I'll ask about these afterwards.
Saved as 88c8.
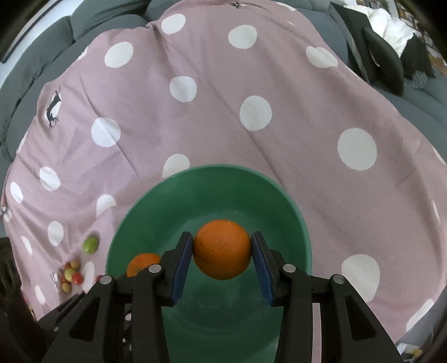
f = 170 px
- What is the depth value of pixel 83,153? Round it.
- About 11 inches from the camera.
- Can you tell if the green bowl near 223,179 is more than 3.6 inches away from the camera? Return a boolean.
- true
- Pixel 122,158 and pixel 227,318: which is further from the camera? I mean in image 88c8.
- Pixel 122,158.
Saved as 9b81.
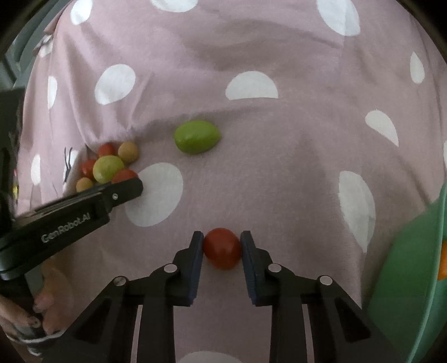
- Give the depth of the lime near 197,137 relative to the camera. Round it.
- 6 inches or so.
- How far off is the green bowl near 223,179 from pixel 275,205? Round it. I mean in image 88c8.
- Straight line: 3 inches.
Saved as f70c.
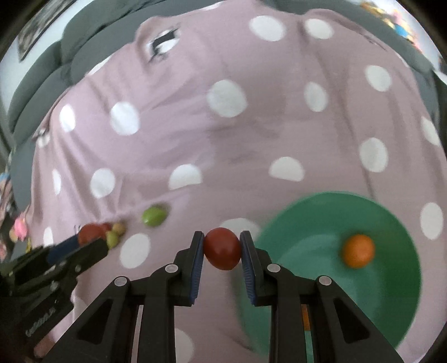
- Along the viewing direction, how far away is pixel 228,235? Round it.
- Roughly 4 inches.
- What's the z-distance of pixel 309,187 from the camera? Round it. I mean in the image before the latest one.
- Close to 5 inches.
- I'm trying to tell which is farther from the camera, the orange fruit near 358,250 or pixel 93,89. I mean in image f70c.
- The more distant is pixel 93,89.
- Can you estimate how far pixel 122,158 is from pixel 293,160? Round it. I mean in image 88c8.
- I get 14 inches.
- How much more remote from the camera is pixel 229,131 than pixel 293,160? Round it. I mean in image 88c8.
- About 3 inches further away.
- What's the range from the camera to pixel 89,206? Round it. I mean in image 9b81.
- 4 inches, roughly.
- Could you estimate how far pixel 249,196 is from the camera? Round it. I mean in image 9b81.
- It's 6 inches away.
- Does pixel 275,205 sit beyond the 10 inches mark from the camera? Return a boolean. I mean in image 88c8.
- false
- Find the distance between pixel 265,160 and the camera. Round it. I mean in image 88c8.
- Looks like 11 inches.
